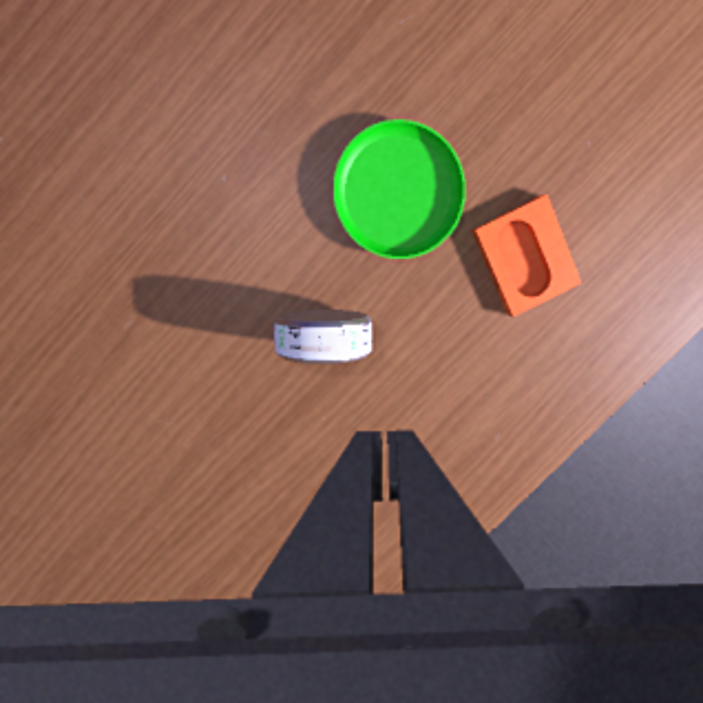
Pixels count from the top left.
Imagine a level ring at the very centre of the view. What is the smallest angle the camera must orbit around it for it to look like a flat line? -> 78 deg
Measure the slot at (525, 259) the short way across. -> 3.7 centimeters
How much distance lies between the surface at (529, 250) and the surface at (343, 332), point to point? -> 20.7 centimeters
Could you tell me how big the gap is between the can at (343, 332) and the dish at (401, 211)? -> 5.5 centimeters
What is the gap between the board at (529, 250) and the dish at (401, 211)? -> 1.9 centimeters
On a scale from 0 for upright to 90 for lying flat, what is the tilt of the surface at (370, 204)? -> 90 deg
